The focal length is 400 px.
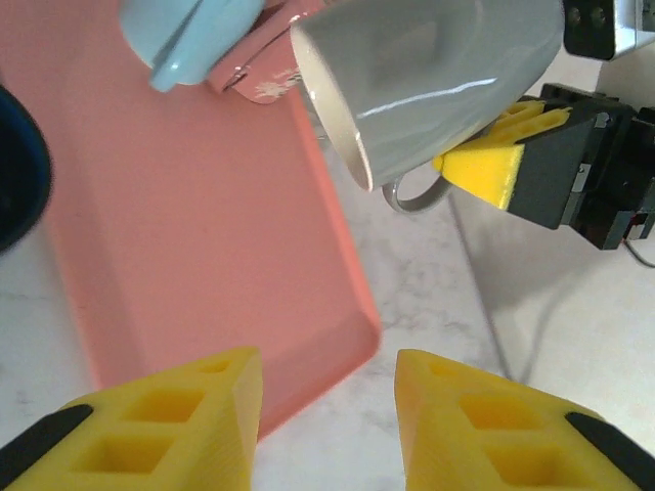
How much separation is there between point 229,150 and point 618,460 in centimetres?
33.8

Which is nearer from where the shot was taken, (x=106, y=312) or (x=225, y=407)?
(x=225, y=407)

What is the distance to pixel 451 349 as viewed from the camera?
54.7 centimetres

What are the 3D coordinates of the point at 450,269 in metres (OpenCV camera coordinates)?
(0.194, 0.040, 0.624)

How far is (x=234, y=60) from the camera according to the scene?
0.323m

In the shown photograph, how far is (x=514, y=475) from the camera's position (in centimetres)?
5.8

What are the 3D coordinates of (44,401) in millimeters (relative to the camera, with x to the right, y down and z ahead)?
(-145, 81, 204)

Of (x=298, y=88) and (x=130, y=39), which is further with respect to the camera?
(x=298, y=88)

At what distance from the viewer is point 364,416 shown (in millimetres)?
378

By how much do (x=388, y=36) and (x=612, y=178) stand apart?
0.139 m

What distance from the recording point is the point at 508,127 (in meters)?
0.207

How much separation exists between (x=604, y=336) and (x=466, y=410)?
0.711 meters

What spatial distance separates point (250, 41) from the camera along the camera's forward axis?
1.026ft

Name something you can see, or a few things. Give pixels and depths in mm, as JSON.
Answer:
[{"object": "dark mug", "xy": [15, 169], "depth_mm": 176}, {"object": "grey mug", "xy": [430, 72], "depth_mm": 152}, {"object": "blue mug", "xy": [189, 31], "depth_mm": 267}, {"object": "pink mug", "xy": [268, 75], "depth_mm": 358}]

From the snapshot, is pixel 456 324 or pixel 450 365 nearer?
pixel 450 365

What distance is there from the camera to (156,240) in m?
0.273

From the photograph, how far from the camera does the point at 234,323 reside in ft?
0.984

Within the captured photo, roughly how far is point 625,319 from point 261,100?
0.626 meters
